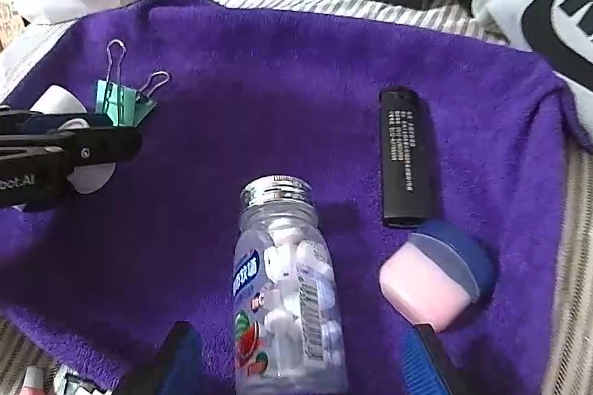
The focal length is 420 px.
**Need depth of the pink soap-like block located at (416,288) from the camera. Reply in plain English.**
The pink soap-like block located at (416,288) has a depth from the camera of 5.7 in.

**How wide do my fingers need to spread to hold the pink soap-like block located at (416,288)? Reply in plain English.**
The pink soap-like block located at (416,288) measures 0.9 in across.

